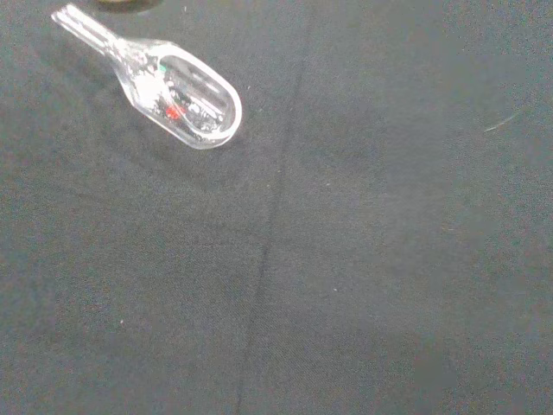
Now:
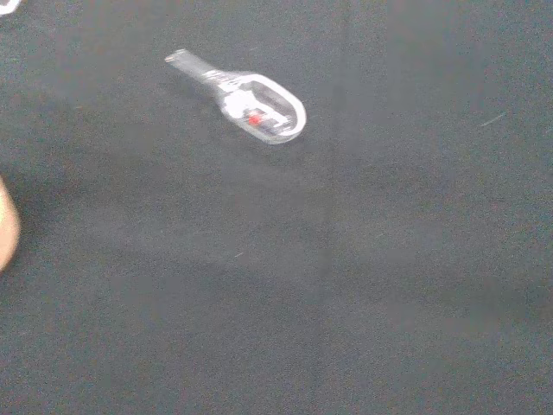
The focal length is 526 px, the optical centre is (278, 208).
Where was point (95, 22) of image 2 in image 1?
out of view
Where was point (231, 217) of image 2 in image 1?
[121, 260]
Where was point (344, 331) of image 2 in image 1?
out of view
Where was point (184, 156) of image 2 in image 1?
[60, 162]
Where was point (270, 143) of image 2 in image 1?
[194, 147]
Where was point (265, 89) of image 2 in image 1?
[190, 68]
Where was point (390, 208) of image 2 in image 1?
[357, 248]
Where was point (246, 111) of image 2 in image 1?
[162, 99]
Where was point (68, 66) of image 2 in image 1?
out of view
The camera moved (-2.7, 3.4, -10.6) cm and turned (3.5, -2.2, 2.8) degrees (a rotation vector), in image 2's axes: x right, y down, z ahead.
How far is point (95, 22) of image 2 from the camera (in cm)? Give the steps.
Same point in image 1: out of view, so can't triangulate
Depth by eye: about 39.3 cm
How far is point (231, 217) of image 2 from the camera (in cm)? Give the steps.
Same point in image 1: (121, 260)
Lens distortion: small
Without the rotation = (121, 260) rotated by (-3.5, 2.2, -2.8) degrees = (145, 299)
Disparity in x = 145 - 231 = -86 px
Pixels from centre = 145 - 278 = -133 px
Depth = (focal length * move right - pixels from centre * move ahead) / disparity = (526 * (-2.7) - (-133) * (-10.6)) / (-86) = (-1420.2 - 1409.8) / (-86) = -2830 / (-86) = 32.9 cm
